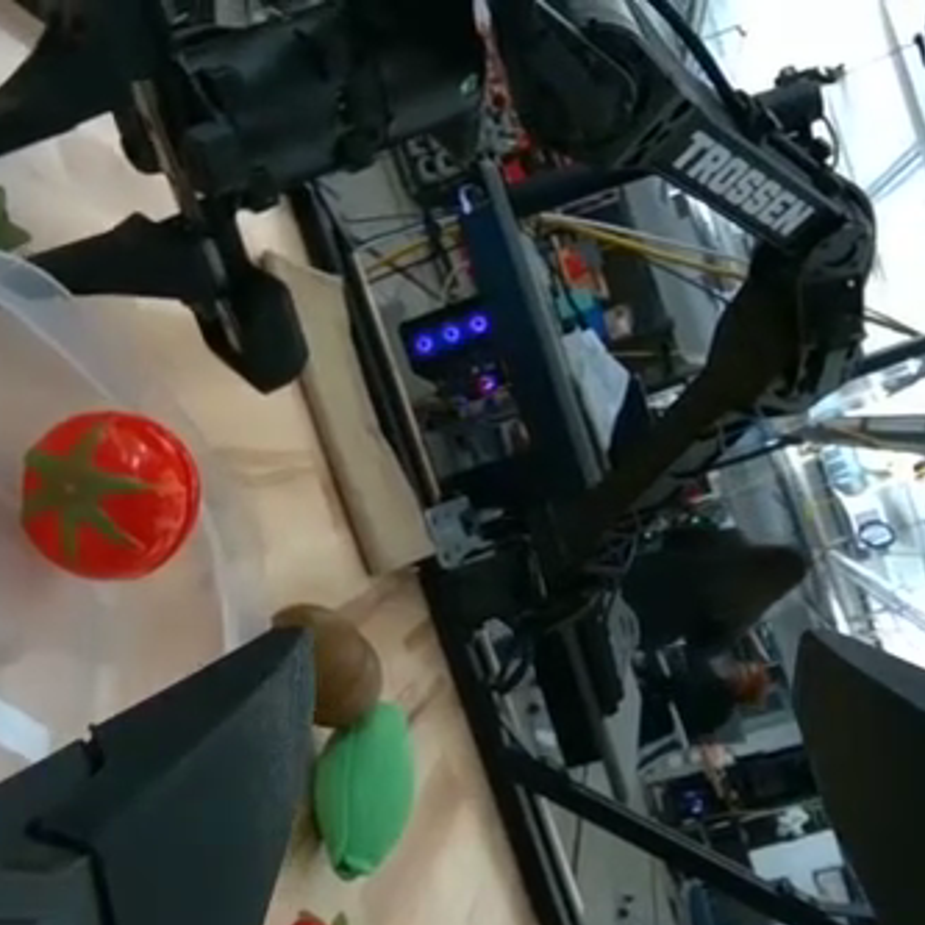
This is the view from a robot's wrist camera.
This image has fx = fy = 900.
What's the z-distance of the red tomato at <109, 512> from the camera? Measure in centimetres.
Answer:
Roughly 26 cm.
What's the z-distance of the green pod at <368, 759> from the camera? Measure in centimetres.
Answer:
Roughly 40 cm.
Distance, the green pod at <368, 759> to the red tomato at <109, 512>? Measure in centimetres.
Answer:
The distance is about 19 cm.
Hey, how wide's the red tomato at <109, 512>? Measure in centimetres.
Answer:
Maybe 5 cm.
